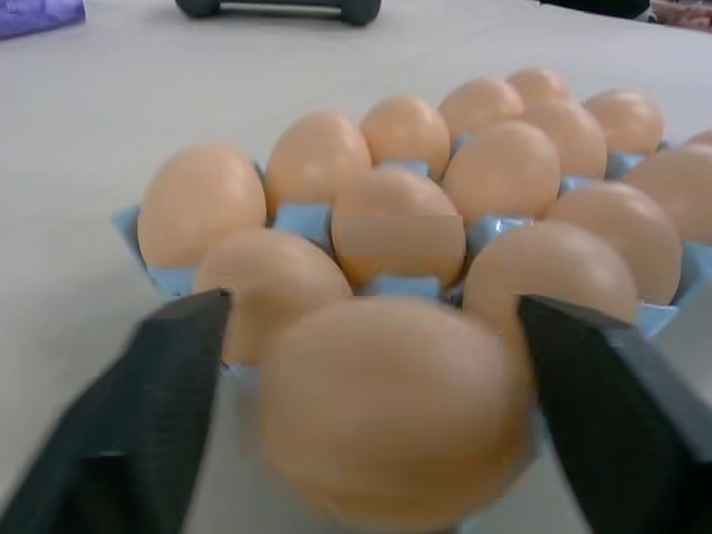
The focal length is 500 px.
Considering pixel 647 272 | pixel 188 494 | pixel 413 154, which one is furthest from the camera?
pixel 413 154

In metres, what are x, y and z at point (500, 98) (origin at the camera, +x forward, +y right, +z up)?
(0.206, 0.059, 0.069)

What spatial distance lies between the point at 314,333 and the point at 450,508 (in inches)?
1.44

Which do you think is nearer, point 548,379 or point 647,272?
point 548,379

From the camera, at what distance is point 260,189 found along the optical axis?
0.165 metres

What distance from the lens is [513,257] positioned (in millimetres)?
116

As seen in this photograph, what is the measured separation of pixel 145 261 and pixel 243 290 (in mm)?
54

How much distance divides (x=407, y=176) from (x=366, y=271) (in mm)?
30

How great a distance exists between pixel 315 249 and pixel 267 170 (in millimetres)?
52

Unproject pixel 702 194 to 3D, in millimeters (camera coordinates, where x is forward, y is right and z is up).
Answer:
(162, 111, 23)

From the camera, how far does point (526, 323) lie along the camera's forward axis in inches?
3.93

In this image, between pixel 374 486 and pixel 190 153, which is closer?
pixel 374 486

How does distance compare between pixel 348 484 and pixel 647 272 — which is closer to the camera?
pixel 348 484

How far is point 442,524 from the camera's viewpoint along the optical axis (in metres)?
0.081

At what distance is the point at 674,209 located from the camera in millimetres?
164

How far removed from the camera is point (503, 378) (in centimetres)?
8.6

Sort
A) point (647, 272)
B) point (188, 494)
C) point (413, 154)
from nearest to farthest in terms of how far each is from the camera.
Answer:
point (188, 494)
point (647, 272)
point (413, 154)

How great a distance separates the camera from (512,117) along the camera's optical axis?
0.665 feet

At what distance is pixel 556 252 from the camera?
114 mm

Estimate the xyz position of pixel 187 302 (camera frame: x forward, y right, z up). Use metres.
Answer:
(0.091, -0.031, -0.007)

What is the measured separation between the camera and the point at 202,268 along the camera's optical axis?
0.125m

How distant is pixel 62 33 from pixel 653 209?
0.544 m
